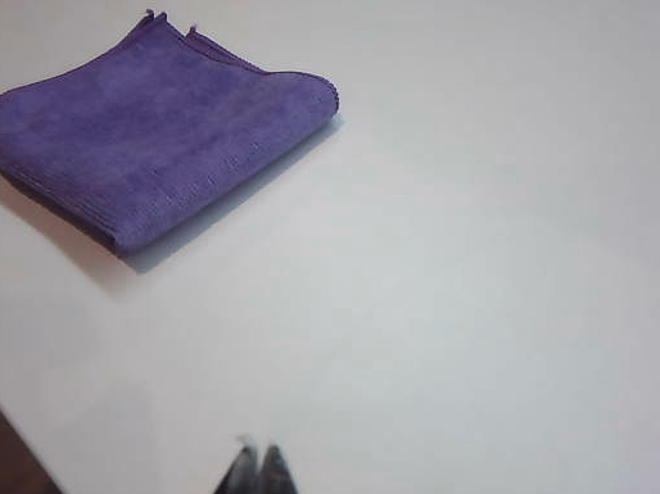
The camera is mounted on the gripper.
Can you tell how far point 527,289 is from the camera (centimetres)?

Close to 25.1cm.

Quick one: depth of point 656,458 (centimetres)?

I'd estimate 20.0cm.

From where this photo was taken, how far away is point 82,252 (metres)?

Somewhere near 0.277m.

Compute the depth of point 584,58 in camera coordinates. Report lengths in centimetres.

About 37.3cm from the camera.

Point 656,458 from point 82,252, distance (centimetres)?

roughly 24.8cm

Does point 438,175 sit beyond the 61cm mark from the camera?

No.

